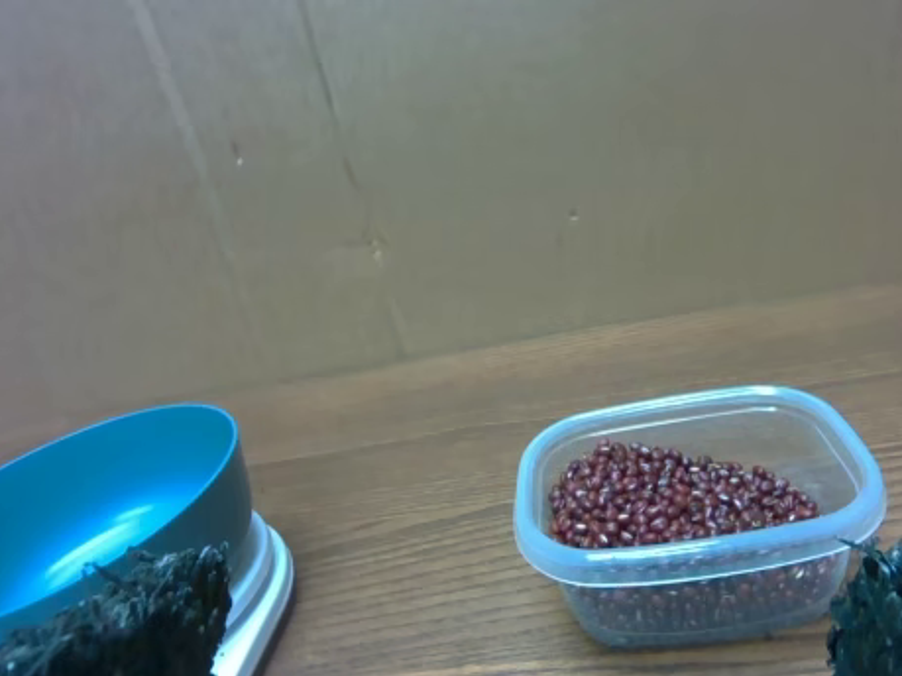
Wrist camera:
Question: Still short of the blue bowl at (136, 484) after the jaws advance 0.1 m straight ahead? Return JSON.
Answer: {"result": true}

Question: Do we move right or left to line up with the blue bowl? Return JSON.
Answer: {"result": "left"}

